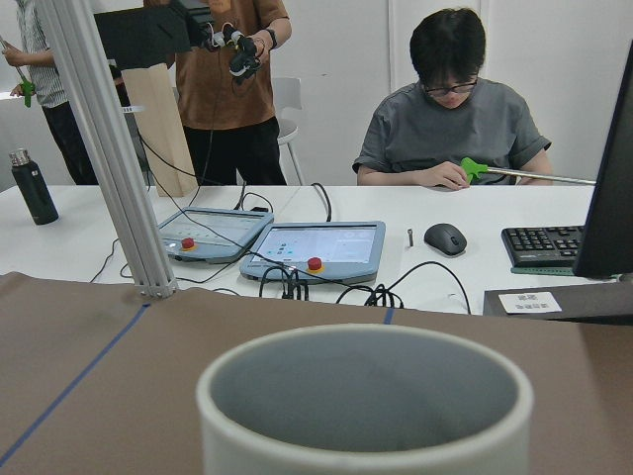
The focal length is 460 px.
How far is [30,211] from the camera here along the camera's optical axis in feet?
4.554

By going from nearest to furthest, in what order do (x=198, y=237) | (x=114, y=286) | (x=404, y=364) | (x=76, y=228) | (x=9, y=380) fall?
(x=404, y=364) < (x=9, y=380) < (x=114, y=286) < (x=198, y=237) < (x=76, y=228)

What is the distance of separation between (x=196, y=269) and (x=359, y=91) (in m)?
1.702

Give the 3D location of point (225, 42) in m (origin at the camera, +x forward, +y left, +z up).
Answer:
(1.240, 0.251, 0.526)

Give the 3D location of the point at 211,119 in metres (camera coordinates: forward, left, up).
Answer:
(1.719, 0.400, 0.439)

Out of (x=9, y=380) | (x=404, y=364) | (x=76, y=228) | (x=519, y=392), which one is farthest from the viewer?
(x=76, y=228)

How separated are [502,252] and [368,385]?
2.895ft

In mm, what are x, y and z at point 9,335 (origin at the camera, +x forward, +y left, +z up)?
(742, 502, -163)

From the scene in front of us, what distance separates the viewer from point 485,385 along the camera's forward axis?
139mm

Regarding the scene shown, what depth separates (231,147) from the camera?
1789 millimetres

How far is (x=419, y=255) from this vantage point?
0.989 m

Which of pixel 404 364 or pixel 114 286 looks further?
pixel 114 286

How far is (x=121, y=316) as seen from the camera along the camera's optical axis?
2.466 ft

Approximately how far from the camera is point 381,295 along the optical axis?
77.8 centimetres

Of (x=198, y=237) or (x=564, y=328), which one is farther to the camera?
(x=198, y=237)

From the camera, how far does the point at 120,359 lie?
2.163 ft

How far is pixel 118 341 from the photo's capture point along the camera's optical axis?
694 millimetres

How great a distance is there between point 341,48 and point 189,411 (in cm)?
216.5

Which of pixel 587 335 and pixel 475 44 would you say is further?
pixel 475 44

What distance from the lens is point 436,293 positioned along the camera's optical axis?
86.9cm

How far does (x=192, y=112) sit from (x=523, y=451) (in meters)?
1.770

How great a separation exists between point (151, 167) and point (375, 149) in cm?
71.5

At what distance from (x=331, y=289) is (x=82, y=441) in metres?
0.503
